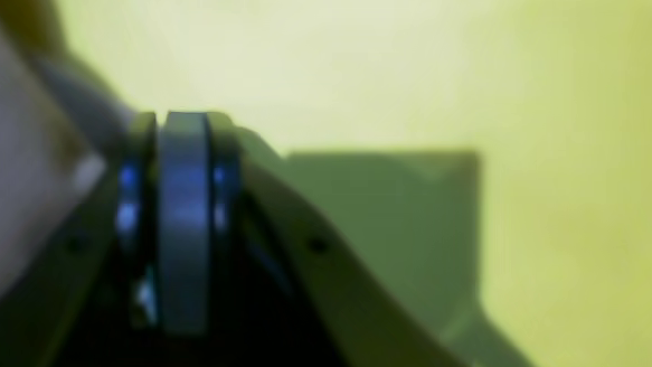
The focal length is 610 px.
d(the spot at (x=457, y=300), the spot at (x=485, y=133)) (inches) = 1.4
camera depth of the spot at (x=485, y=133) (inches) = 5.3
depth at the spot at (x=323, y=170) (inches) = 5.2
the spot at (x=579, y=147) camera range (inches) = 5.4
the spot at (x=457, y=300) camera distance (inches) = 5.5
